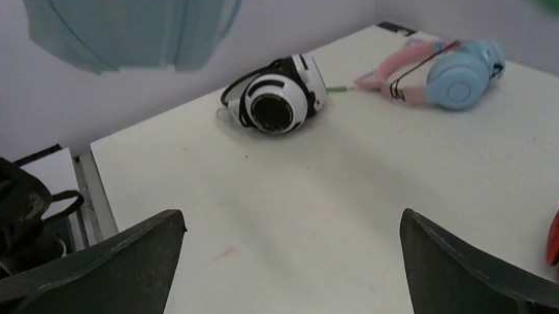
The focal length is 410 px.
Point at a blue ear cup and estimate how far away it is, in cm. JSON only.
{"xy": [457, 79], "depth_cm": 58.3}
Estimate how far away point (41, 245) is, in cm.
46.3
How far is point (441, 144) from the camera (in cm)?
57.1
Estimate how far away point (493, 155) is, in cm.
53.4
